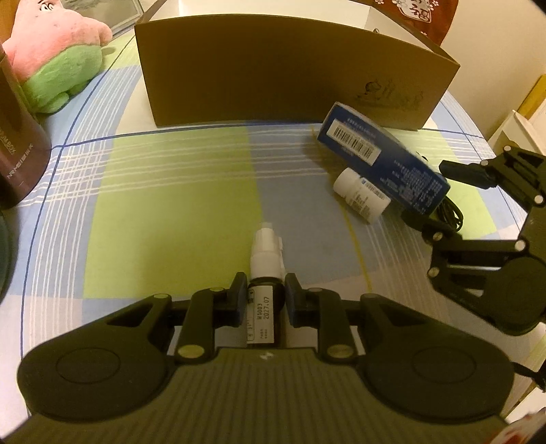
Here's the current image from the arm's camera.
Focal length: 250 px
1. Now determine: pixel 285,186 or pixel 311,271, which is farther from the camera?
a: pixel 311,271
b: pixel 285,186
b
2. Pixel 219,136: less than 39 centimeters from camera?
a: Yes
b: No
a
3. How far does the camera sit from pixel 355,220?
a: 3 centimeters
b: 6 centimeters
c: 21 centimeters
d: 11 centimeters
c
